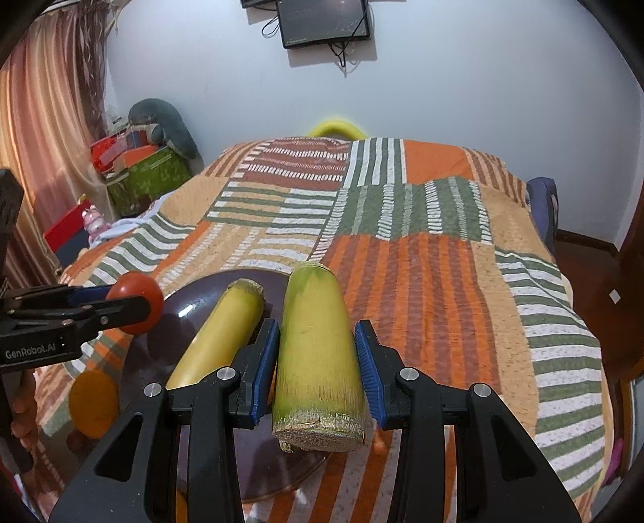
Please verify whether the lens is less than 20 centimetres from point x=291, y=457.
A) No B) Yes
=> B
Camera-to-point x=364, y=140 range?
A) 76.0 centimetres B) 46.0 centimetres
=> B
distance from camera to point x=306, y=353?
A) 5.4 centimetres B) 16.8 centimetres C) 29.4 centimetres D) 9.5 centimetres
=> D
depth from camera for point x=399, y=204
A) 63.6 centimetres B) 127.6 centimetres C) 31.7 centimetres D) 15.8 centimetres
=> C
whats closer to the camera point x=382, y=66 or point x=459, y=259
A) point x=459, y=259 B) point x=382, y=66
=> A
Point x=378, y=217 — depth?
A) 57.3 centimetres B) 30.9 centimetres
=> B
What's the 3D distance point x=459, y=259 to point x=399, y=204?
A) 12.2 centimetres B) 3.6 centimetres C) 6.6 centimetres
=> A
